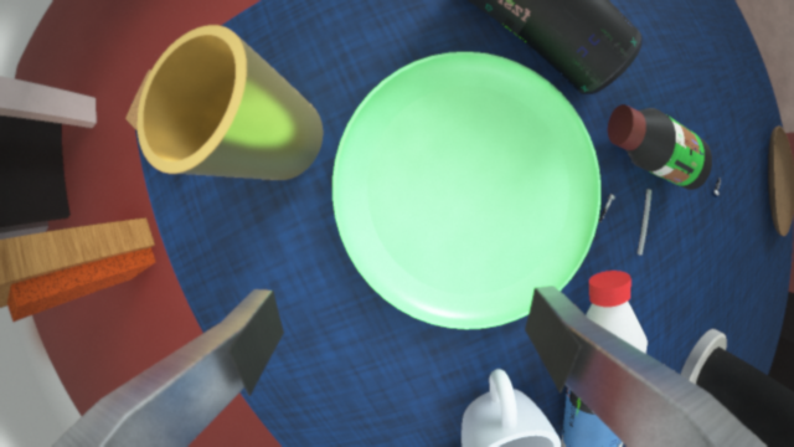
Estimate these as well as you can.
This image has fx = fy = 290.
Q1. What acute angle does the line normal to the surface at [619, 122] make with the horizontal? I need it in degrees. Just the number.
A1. 0

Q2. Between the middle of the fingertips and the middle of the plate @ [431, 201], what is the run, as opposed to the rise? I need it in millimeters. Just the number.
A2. 67

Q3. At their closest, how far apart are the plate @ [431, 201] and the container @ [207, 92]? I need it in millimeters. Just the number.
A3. 16

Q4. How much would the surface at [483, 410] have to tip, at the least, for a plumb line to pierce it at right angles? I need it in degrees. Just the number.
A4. 82

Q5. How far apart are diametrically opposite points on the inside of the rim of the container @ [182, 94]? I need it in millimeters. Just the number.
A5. 52

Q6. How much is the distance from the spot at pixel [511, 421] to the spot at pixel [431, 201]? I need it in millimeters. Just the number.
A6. 151

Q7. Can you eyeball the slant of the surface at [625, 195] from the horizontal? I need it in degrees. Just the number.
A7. 0

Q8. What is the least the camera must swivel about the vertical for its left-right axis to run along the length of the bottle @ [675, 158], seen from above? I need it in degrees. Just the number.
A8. 10

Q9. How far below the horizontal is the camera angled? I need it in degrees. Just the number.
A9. 84

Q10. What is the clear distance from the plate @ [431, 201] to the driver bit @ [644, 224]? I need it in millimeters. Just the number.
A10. 65

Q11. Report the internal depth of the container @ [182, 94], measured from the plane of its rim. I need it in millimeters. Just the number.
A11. 94

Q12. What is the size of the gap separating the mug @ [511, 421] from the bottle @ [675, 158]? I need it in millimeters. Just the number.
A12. 170

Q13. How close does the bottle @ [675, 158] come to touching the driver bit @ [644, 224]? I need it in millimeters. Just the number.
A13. 14

